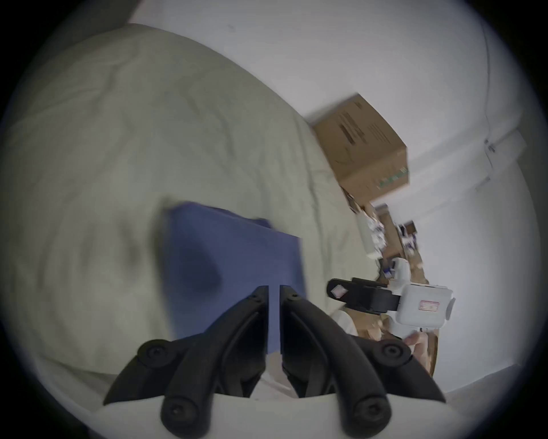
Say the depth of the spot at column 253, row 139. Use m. 0.383 metres
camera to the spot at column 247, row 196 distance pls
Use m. 0.290 metres
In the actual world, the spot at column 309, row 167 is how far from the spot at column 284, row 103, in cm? 61.7 centimetres
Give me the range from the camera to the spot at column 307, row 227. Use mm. 408 millimetres
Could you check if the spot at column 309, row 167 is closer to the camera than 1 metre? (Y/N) Y
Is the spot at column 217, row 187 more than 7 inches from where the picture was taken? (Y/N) Y
